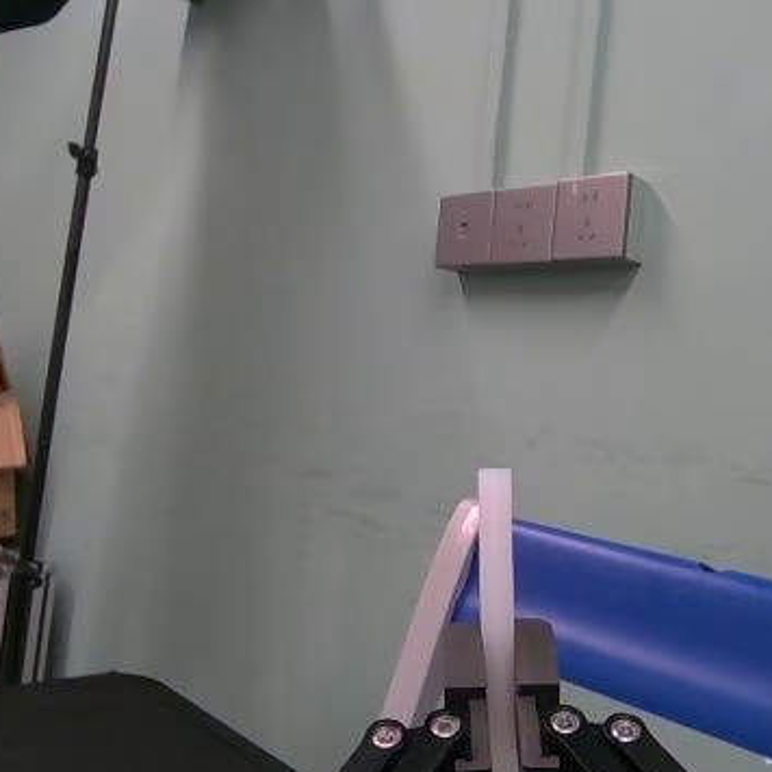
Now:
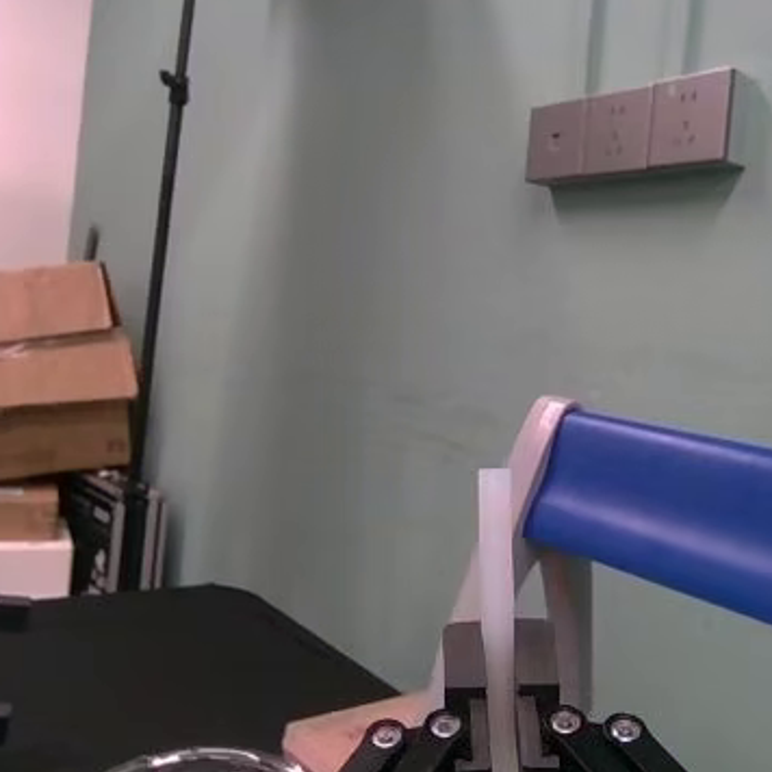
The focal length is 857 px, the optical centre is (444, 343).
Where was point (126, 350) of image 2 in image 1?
[16, 416]
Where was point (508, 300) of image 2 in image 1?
[416, 379]
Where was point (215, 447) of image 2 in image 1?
[110, 519]
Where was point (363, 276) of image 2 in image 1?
[270, 349]
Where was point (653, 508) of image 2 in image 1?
[571, 612]
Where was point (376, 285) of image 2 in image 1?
[283, 359]
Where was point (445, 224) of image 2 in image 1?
[354, 302]
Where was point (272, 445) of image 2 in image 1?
[171, 518]
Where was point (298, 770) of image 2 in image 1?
out of view
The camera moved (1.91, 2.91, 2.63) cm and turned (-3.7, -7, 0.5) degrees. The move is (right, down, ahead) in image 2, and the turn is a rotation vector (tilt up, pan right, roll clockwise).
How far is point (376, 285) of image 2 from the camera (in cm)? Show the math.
Same point in image 1: (283, 359)
Lens distortion: small
Without the rotation = (283, 359) rotated by (3.7, 7, -0.5) degrees = (389, 305)
Parallax in y = 305 - 285 = 20 px
Pixels from centre = 305 - 343 = -38 px
Depth = (focal length * move down - pixels from centre * move ahead) / parallax = (857 * 2.91 - (-38) * 2.63) / 20 = (2493.87 - (-99.94)) / 20 = 2593.81 / 20 = 129.7 cm
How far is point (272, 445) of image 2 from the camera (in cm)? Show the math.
Same point in image 1: (171, 518)
Lens distortion: small
Without the rotation = (171, 518) rotated by (3.7, 7, -0.5) degrees = (286, 458)
Parallax in x = 286 - 272 = 14 px
Pixels from centre = 286 - 444 = -158 px
Depth = (focal length * move right - pixels from centre * move ahead) / parallax = (857 * 1.91 - (-158) * 2.63) / 14 = (1636.87 - (-415.54)) / 14 = 2052.41 / 14 = 146.6 cm
